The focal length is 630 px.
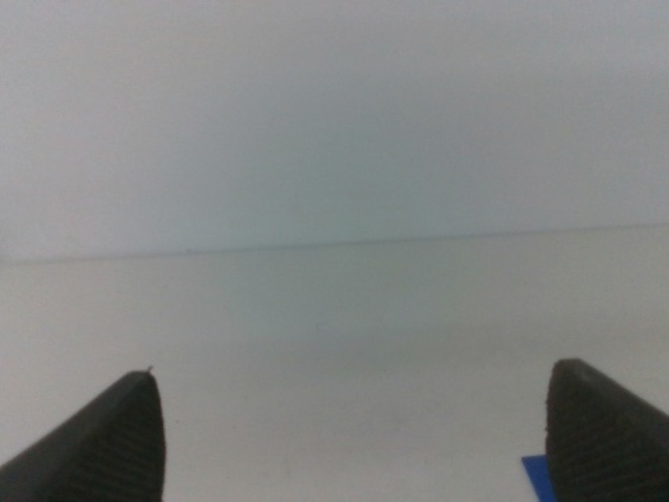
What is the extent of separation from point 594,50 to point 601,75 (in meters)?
0.027

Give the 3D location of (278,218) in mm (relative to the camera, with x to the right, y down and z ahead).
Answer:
(-57, -33, 634)

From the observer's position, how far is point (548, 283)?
0.610m

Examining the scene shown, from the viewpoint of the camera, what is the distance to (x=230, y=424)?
46.6 cm

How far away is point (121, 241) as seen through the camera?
2.060ft

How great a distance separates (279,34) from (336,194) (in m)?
0.165

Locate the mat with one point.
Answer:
[540,478]

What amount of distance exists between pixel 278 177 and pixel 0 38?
10.00 inches

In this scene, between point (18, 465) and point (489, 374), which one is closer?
point (18, 465)

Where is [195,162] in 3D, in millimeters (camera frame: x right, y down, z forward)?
(-129, -82, 589)

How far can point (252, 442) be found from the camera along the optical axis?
45.2 centimetres

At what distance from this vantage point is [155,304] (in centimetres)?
58.1

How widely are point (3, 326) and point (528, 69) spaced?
20.56 inches

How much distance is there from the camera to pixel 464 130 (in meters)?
0.606

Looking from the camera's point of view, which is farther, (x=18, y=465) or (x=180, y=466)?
(x=180, y=466)

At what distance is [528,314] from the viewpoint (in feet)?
1.879

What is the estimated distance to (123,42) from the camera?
52.1 cm

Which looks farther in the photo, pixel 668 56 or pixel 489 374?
pixel 668 56
